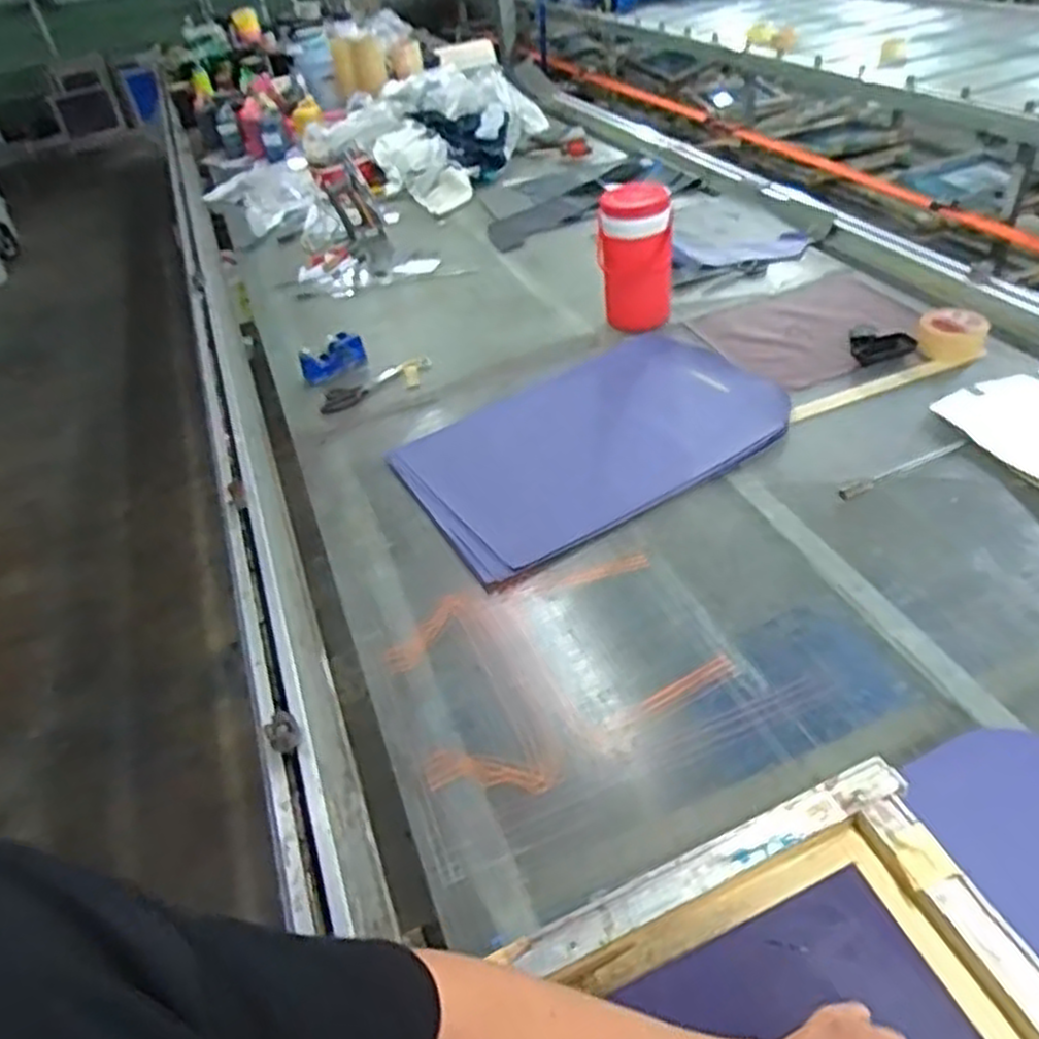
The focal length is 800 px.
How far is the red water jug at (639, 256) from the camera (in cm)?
162.1
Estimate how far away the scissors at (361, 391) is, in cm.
161.7
